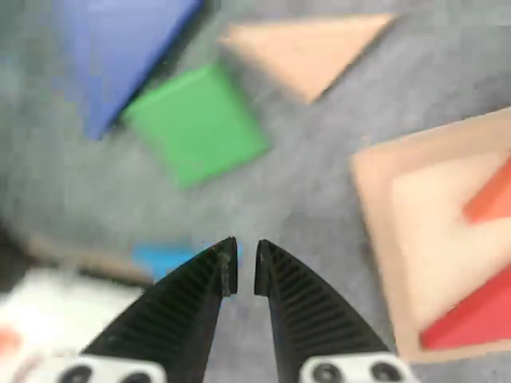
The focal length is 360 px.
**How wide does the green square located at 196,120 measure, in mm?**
Close to 36 mm.

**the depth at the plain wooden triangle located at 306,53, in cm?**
About 11 cm from the camera.

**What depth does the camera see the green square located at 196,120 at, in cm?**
12 cm.

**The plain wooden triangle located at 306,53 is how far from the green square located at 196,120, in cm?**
Just about 4 cm.

